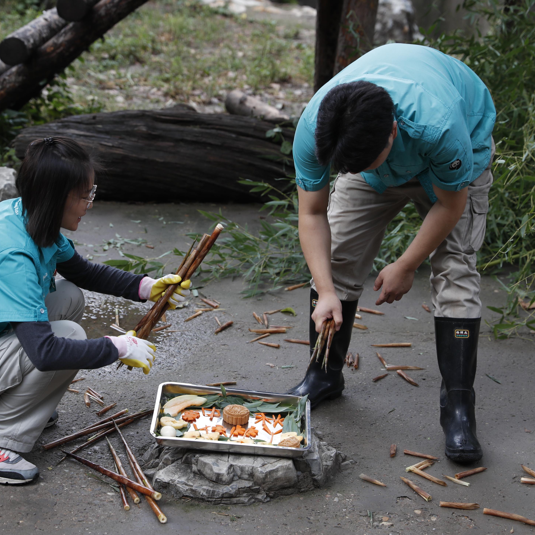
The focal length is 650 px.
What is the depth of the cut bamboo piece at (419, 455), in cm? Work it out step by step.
Edges: (403, 451), (438, 459)
Physical size ≈ 14.1 cm
Apparent size = √((438 - 403)² + (459 - 451)²) = 36 px
Distance = focal length × physical size / apparent size = 650 × 14.1 / 36 = 254.6 cm
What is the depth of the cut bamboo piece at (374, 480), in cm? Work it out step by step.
Edges: (359, 474), (385, 486)
Physical size ≈ 10.6 cm
Apparent size = √((385 - 359)² + (486 - 474)²) = 29 px
Distance = focal length × physical size / apparent size = 650 × 10.6 / 29 = 237.6 cm
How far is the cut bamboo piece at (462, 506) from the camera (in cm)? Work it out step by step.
Edges: (439, 504), (479, 506)
Physical size ≈ 13.9 cm
Apparent size = √((479 - 439)² + (506 - 504)²) = 40 px
Distance = focal length × physical size / apparent size = 650 × 13.9 / 40 = 225.9 cm
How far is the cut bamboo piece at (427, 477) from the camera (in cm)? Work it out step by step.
Edges: (409, 467), (446, 485)
Physical size ≈ 15.2 cm
Apparent size = √((446 - 409)² + (485 - 467)²) = 41 px
Distance = focal length × physical size / apparent size = 650 × 15.2 / 41 = 241.0 cm
